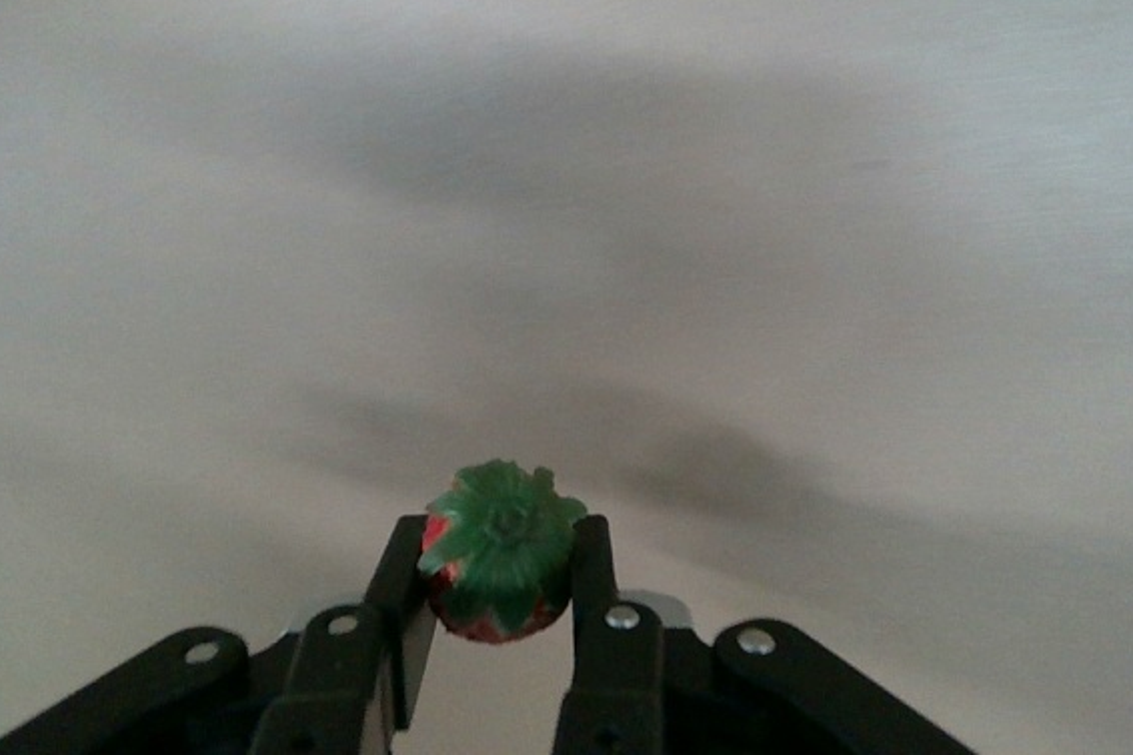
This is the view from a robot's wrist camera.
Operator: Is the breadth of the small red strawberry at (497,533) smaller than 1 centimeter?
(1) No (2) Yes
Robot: (1)
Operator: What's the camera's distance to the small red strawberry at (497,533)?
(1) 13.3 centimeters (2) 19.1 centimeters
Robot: (1)
